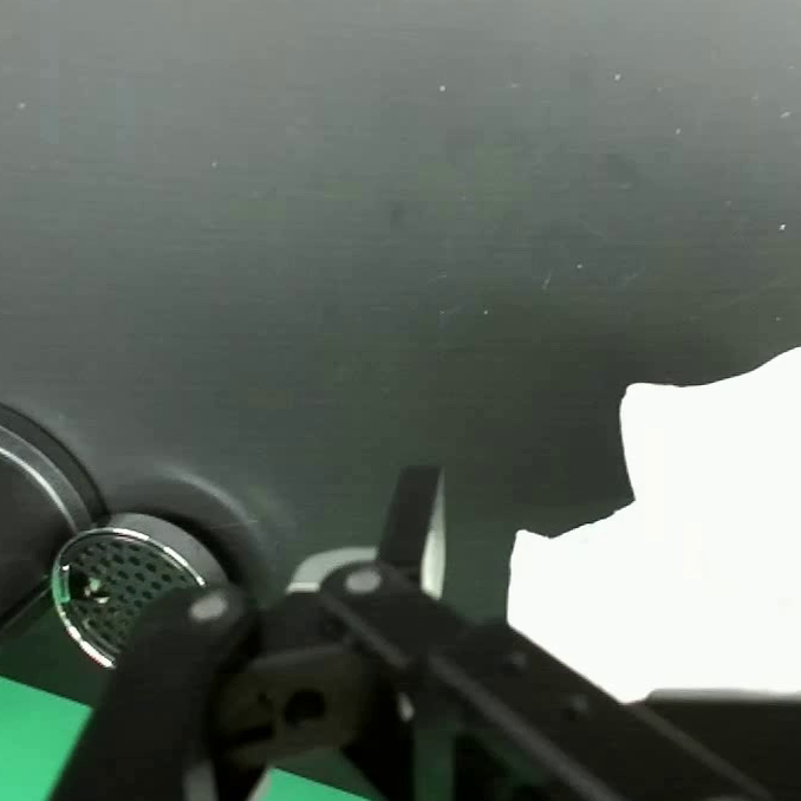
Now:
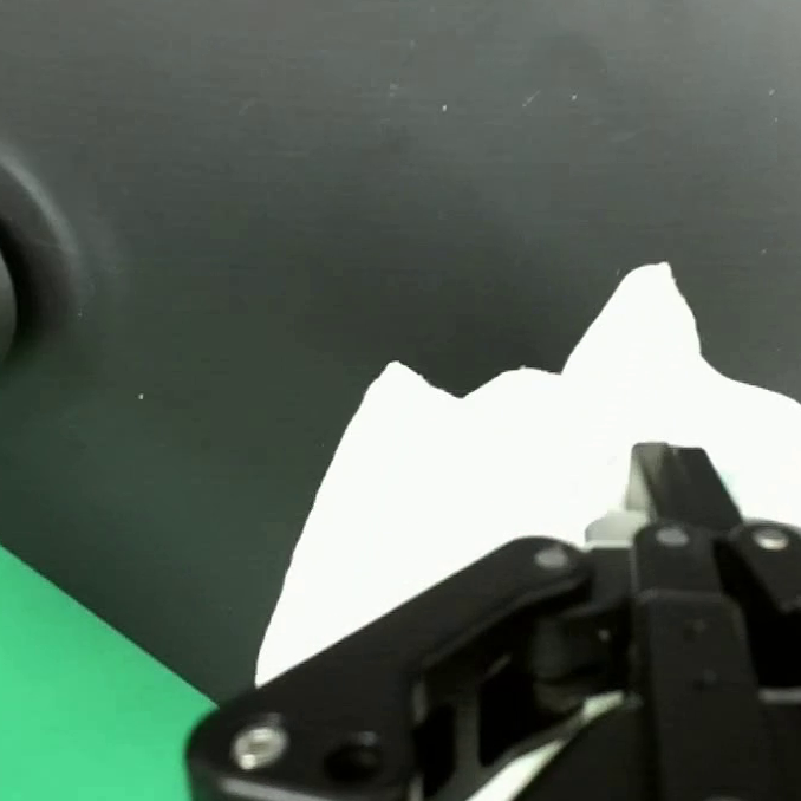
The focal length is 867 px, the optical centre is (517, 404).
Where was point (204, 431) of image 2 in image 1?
hidden
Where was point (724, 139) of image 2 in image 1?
[707, 250]
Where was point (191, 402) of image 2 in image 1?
hidden
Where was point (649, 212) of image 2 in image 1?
[673, 325]
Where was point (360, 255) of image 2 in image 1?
[466, 443]
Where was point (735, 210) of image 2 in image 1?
[740, 297]
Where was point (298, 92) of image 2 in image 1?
[373, 345]
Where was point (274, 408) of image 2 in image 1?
[445, 582]
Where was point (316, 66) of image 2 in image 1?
[379, 322]
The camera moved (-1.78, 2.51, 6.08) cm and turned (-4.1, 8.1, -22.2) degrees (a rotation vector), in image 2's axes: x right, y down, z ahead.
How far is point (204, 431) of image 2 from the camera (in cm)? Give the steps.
Same point in image 1: hidden, so can't triangulate
Estimated depth ≈ 36.9 cm
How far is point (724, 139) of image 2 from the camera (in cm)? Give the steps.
Same point in image 1: (707, 250)
Lens distortion: small
With the camera's turn undone = (707, 250) rotated by (4.1, -8.1, 22.2) degrees = (641, 251)
Disparity in y = 251 − 139 = 112 px
Pixels from centre = 251 − 404 = -153 px
Depth = (focal length × move down − pixels from centre × move ahead) ÷ disparity = (867 × 2.51 − (-153) × 6.08) ÷ 112 = (2176.17 − (-930.24)) ÷ 112 = 3106.41 ÷ 112 = 27.7 cm
